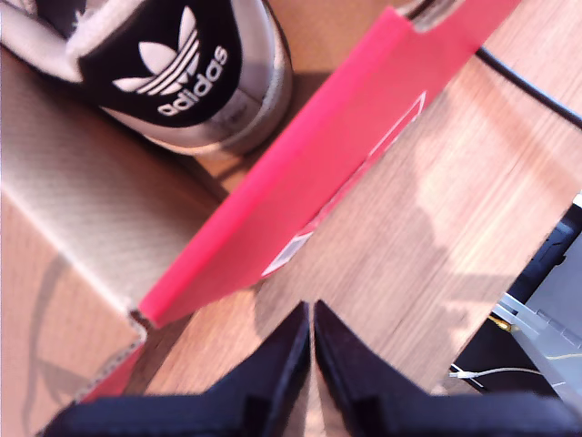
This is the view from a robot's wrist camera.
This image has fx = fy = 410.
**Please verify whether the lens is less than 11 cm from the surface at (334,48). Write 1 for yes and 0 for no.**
0

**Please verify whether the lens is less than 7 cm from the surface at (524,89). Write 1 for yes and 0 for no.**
0

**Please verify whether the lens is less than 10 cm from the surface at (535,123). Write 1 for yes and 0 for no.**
0

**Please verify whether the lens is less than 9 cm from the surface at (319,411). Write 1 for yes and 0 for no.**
0

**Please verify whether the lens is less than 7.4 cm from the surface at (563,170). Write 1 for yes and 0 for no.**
0

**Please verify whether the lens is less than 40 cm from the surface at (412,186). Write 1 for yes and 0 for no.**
1

